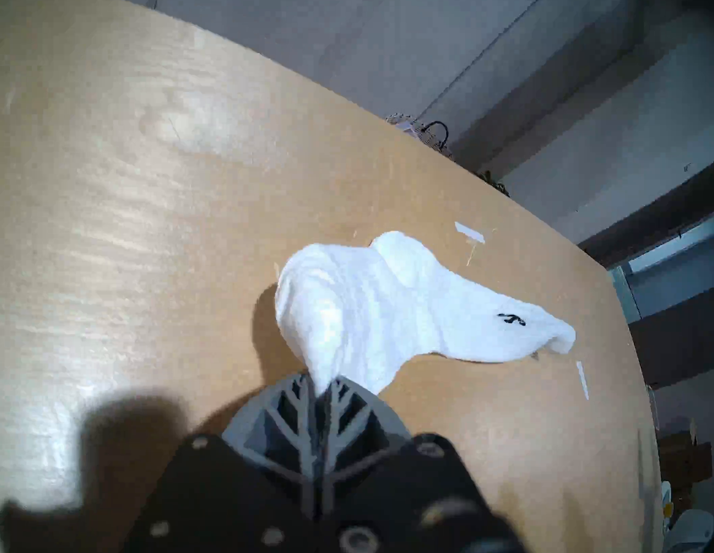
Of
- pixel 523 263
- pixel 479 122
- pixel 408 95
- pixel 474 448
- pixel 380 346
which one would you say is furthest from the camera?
pixel 479 122

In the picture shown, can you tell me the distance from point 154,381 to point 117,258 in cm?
5.5

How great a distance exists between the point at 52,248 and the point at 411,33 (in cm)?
160.8

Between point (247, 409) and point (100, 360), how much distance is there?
68 mm

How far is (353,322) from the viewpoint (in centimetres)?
15.3

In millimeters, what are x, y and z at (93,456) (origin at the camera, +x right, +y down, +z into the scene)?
(-90, 63, 92)

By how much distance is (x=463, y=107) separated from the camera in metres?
1.863

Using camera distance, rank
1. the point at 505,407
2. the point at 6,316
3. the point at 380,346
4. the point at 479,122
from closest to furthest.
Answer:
the point at 6,316 < the point at 380,346 < the point at 505,407 < the point at 479,122

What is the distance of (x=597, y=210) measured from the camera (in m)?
2.956

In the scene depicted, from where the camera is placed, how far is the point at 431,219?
0.958ft

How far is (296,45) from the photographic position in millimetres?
1445

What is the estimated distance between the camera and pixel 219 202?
0.169 metres

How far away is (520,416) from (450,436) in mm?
91

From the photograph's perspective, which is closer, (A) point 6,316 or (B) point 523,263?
(A) point 6,316

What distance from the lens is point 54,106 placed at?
130 millimetres

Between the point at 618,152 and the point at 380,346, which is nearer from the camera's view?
the point at 380,346

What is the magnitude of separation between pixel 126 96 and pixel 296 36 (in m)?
1.606

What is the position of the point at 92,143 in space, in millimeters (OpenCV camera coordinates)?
(-129, -67, 137)

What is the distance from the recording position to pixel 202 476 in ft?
0.195

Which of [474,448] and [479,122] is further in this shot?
[479,122]

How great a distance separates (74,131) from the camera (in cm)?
13.3

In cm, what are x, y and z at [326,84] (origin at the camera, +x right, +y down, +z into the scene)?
(-13.1, -89.1, 147.4)

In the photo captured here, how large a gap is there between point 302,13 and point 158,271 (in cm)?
166.2
